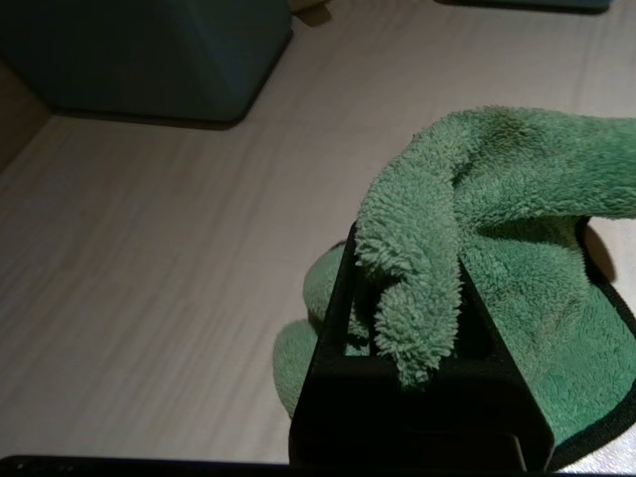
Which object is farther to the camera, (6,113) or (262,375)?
(6,113)

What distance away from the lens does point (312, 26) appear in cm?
32.8

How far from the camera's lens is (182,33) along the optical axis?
23.4 centimetres

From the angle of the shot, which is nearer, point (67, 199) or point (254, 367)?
point (254, 367)

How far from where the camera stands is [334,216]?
8.92 inches

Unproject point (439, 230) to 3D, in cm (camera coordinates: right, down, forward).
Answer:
(2.7, -0.2, 9.4)

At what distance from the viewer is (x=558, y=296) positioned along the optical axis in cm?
13.2

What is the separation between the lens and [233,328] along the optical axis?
20.6 centimetres

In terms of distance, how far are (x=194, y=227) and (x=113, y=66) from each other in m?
0.112

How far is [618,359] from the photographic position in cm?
13.5

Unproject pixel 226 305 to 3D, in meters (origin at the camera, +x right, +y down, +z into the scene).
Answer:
(-0.044, 0.033, 0.213)

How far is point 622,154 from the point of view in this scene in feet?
0.365

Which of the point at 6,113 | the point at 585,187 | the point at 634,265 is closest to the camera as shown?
the point at 585,187

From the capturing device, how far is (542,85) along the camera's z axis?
242 millimetres

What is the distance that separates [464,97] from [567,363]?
0.172 metres

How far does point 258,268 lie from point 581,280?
0.477 ft

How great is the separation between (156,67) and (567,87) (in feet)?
0.783

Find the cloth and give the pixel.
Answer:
(529, 218)
